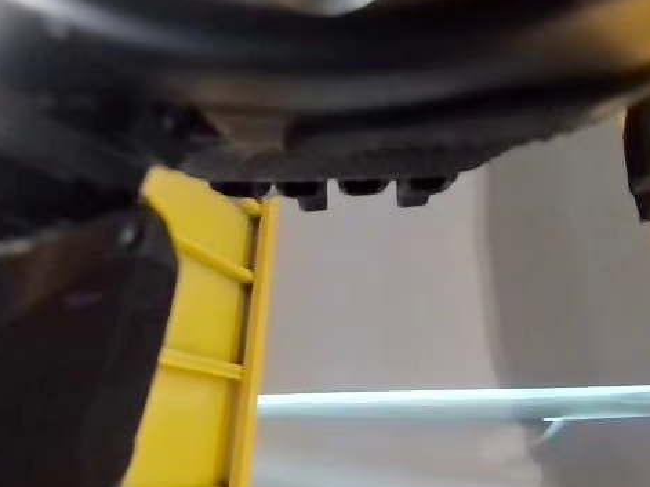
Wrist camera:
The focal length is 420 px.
The surface at (x=578, y=333) to the surface at (x=43, y=229), how far? [millimeters] Roughly is fine. Answer: 223 mm
The surface at (x=169, y=302) to the surface at (x=569, y=71), how far? [millimeters] Roughly is fine. Answer: 64 mm
The surface at (x=174, y=84) to the surface at (x=636, y=374), how far? [millimeters] Roughly is fine. Answer: 218 mm
What's the z-distance of the surface at (x=169, y=302) from the camera? [millimeters] Roughly is fine. Answer: Depth: 67 mm.
Camera-to-surface at (x=64, y=421) range? [millimeters] Roughly is fine. Answer: Approximately 53 mm.
Which one is more in the foreground, the surface at (x=636, y=374) or the surface at (x=569, y=71)? Answer: It's the surface at (x=569, y=71).
Can you tell how far the surface at (x=43, y=229) is from the camera? [millimeters] Roughly is fine. Answer: Roughly 46 mm from the viewpoint.
Tell me the distance from the camera to the surface at (x=174, y=84). [millimeters] Roughly is fine. Answer: Close to 51 mm.
